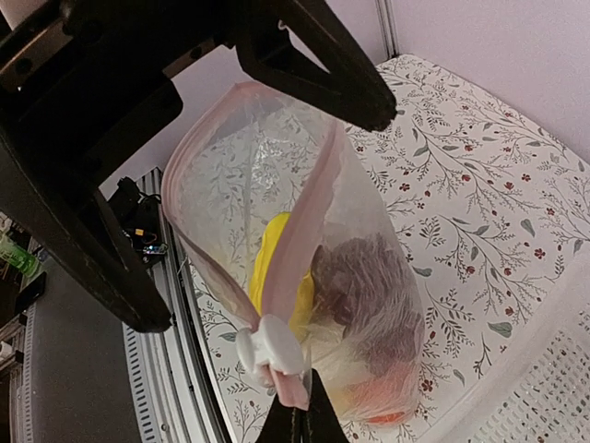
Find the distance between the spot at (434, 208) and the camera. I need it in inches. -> Roughly 17.4in.
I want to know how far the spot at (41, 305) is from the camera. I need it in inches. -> 23.5in.
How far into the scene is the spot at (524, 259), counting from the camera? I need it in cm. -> That's 34.7cm.
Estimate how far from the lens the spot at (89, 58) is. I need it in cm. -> Roughly 7.3cm from the viewpoint.
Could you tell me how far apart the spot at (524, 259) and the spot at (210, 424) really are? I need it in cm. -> It's about 47.4cm.
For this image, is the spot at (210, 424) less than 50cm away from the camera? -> Yes.
